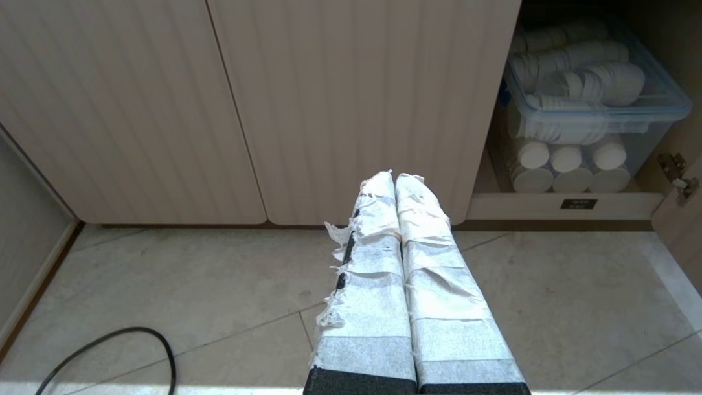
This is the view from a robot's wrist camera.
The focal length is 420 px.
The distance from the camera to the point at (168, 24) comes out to 60.5 centimeters.
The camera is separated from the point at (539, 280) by 87.2 centimeters.
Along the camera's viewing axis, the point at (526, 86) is 87.0 centimeters out.
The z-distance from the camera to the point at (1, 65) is 66.6 centimeters.
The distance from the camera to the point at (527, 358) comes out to 75.7 centimeters.
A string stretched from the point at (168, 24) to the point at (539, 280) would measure 82.0 centimeters.
